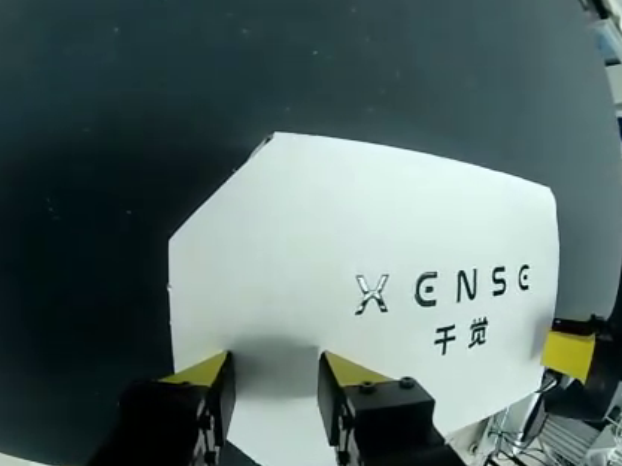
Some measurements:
Query: Camera-to-box near (382,251) range (mm)?
Result: 127mm.
Query: How far back is the spot at (478,424) relative to the spot at (440,378), as seen by the camera (mm)?
Result: 1205mm.
Query: how far away is the box near (382,251) from the spot at (495,153)
Use mm.
Result: 153mm.
